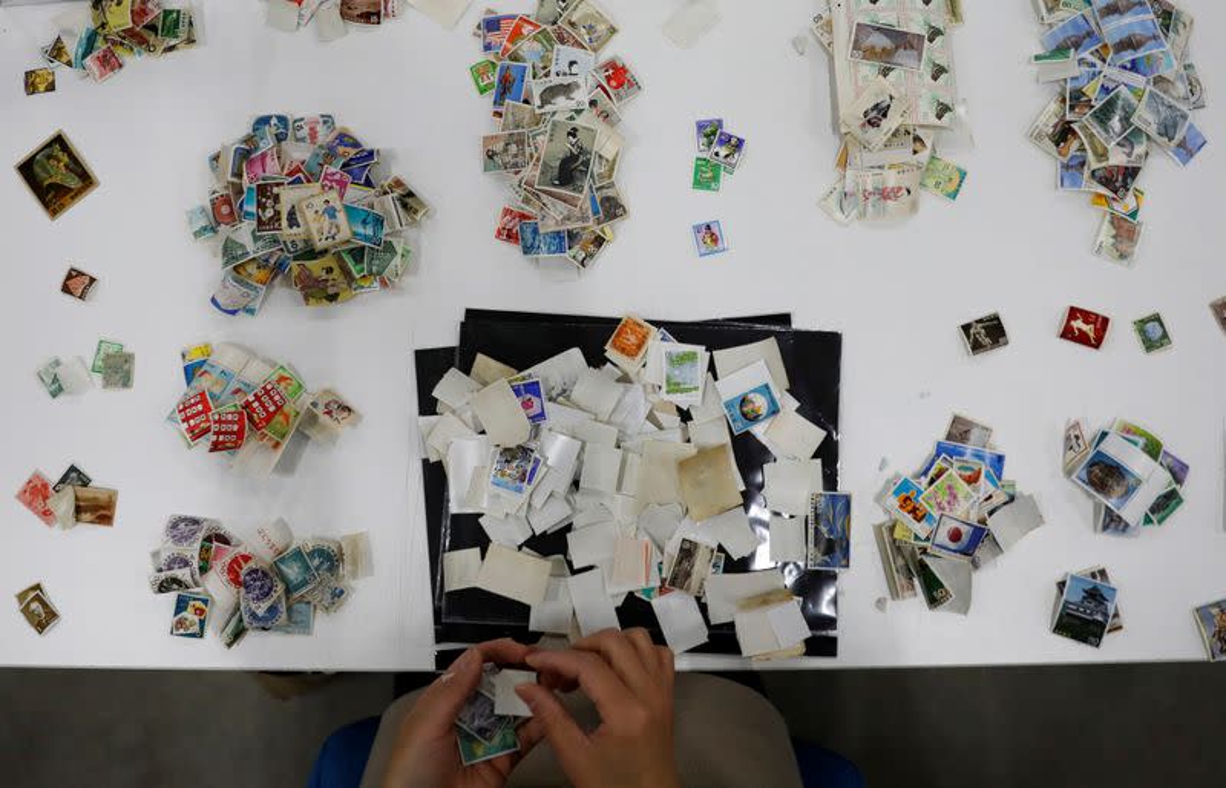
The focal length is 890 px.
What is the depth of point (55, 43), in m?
0.603
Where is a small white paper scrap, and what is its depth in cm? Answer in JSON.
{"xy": [737, 592], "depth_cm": 56.5}
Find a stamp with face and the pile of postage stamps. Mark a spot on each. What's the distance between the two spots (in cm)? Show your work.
Stamp with face: at (57, 175), depth ≈ 60.3 cm
Pile of postage stamps: at (638, 488), depth ≈ 56.8 cm
Gap across the image ≈ 44.3 cm
Depth gap = 60.3 - 56.8 = 3.5 cm
Straight-line distance = sqrt(gap across the image^2 + depth gap^2) = sqrt(44.3^2 + 3.5^2) = 44.4 cm
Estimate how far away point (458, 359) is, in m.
0.582
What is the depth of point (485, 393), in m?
0.572
